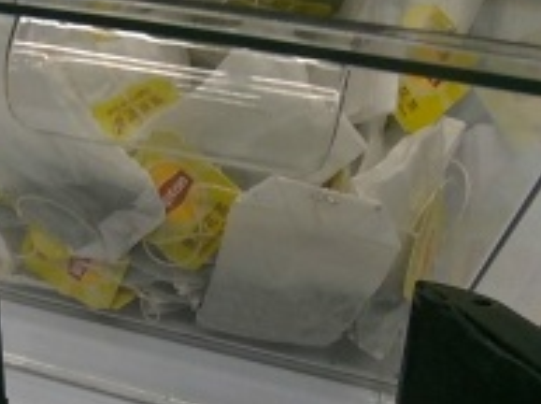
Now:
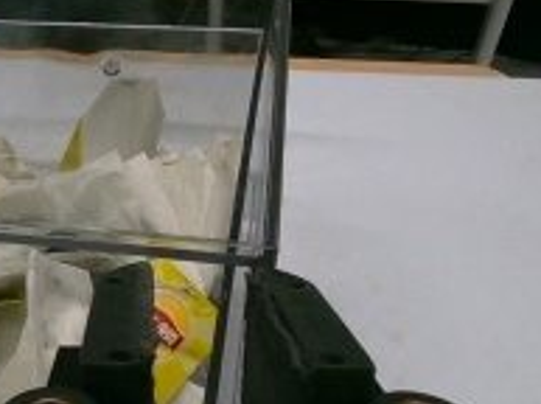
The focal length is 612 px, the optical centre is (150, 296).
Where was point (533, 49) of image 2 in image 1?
out of view
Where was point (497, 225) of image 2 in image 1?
out of view
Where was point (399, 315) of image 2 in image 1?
out of view
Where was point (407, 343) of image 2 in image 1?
out of view
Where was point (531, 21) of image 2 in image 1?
out of view
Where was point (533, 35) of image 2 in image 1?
out of view
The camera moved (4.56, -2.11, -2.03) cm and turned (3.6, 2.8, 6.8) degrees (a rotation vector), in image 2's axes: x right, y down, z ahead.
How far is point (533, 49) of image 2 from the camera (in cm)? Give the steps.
Match in image 1: out of view, so can't triangulate
Depth ≈ 180.7 cm
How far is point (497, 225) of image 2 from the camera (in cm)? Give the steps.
Match in image 1: out of view, so can't triangulate
Depth ≈ 27.9 cm
